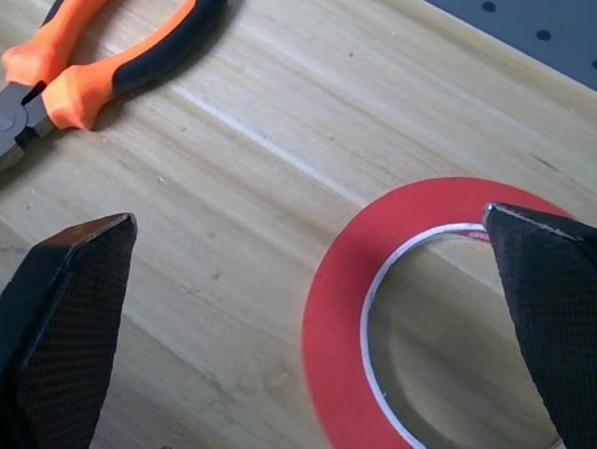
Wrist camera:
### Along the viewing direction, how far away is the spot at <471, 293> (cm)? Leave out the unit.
18.4

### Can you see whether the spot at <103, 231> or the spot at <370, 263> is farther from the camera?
spot at <370, 263>

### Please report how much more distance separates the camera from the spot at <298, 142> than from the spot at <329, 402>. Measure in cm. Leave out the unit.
3.2

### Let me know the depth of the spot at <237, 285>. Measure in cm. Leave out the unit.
17.9

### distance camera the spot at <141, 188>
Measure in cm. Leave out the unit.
18.7

